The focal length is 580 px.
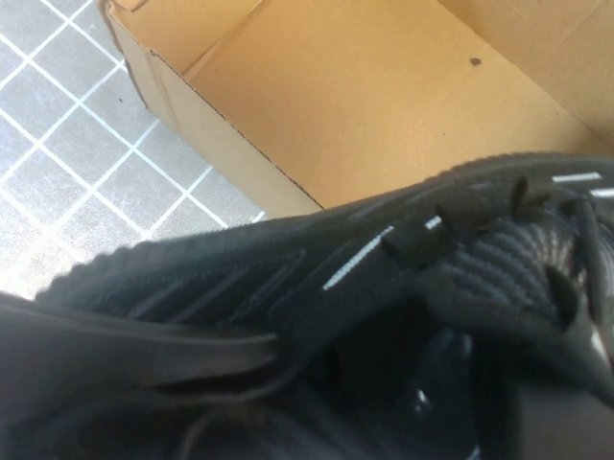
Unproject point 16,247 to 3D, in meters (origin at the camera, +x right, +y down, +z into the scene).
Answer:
(-0.184, 0.007, 0.379)

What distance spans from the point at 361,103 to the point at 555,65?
0.131 meters

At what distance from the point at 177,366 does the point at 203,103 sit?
19.1cm

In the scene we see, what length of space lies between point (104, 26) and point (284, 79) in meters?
0.135

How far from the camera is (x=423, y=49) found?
1.355ft

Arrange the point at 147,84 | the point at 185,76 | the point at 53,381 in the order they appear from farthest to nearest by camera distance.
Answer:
the point at 185,76 → the point at 147,84 → the point at 53,381

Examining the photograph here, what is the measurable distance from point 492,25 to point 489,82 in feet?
0.126

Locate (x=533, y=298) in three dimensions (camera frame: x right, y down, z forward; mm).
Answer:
(39, 10, 97)

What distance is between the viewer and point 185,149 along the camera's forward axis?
0.400m

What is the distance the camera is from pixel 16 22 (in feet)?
1.343

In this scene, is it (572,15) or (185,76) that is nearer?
(572,15)

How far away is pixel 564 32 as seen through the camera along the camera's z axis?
1.189 ft

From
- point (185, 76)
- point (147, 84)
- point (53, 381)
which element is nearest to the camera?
point (53, 381)

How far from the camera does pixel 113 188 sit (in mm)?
391

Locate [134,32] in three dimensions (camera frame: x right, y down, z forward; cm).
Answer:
(-8.6, -10.7, 30.4)

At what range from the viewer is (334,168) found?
0.392 m

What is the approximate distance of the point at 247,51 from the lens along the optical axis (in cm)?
40.3

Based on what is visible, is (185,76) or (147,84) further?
(185,76)

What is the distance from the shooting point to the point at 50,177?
38.9 centimetres

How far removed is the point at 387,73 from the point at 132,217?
0.202 m

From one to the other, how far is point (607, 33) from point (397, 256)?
0.304 meters

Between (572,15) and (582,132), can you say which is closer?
(572,15)

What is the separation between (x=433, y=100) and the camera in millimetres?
406
